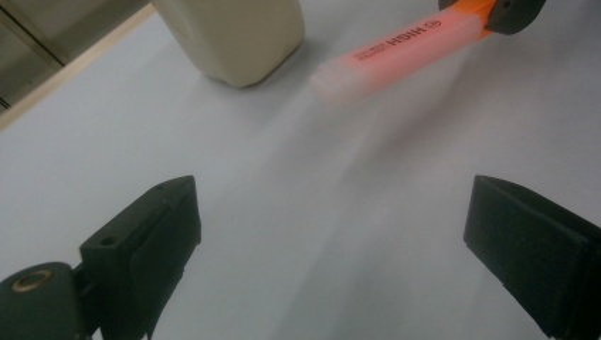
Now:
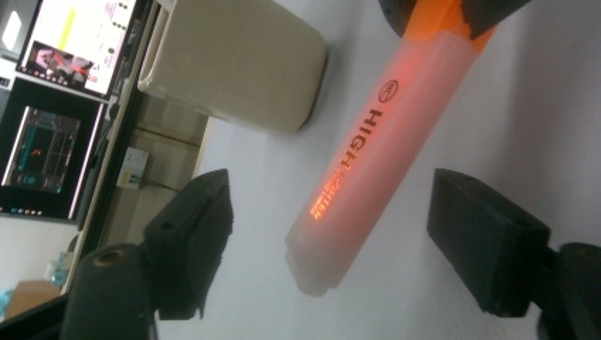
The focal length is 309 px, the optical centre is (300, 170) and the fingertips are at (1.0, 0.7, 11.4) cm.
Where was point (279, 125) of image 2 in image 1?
[236, 70]
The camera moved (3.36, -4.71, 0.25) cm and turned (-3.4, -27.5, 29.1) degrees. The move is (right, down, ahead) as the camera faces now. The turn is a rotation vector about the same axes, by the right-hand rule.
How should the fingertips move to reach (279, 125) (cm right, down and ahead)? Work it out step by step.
In image 1: (236, 70)
Lens distortion: small
Without the rotation = (236, 70) rotated by (3.4, 27.5, -29.1) degrees = (335, 59)
Disparity in y = 59 - 125 = -66 px
Pixels from centre = 59 - 170 = -111 px
Depth = (focal length * move down - pixels from centre * move ahead) / disparity = (309 * (-4.71) - (-111) * 0.25) / (-66) = (-1455.39 - (-27.75)) / (-66) = -1427.64 / (-66) = 21.6 cm
Right of the camera = (x - centre x) * depth / focal length = (279 - 300) * 21.6 / 309 = -1.5 cm
Down from the camera = (y - centre y) * depth / focal length = (125 - 170) * 21.6 / 309 = -3.1 cm
From the fingertips = (right, down, depth) - fingertips = (-1.5, -3.1, 21.6) - (1.0, 0.7, 11.4) = (-2.5, -3.8, 10.2) cm
Between the fingers? no
